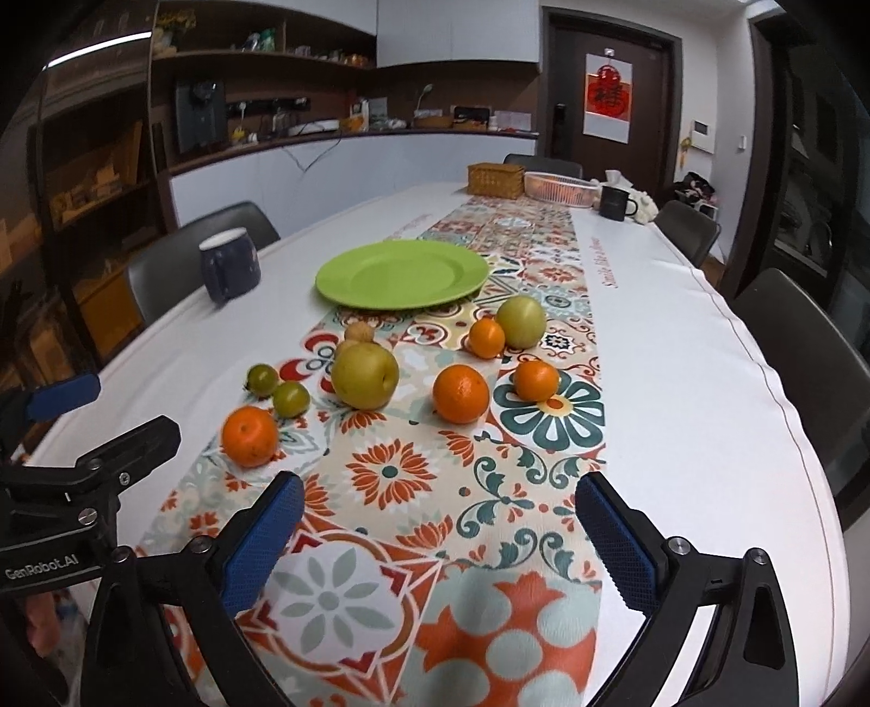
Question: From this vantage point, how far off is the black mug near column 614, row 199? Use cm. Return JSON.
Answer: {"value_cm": 78.2}

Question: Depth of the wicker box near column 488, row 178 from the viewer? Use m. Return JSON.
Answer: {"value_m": 0.890}

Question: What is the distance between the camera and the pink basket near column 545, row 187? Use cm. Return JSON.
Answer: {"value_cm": 89.4}

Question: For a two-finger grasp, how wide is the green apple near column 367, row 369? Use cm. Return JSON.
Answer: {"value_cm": 4.8}

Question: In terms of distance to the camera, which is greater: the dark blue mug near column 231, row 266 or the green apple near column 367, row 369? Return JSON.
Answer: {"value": "dark blue mug"}

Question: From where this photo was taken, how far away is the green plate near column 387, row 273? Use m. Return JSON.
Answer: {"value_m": 0.435}

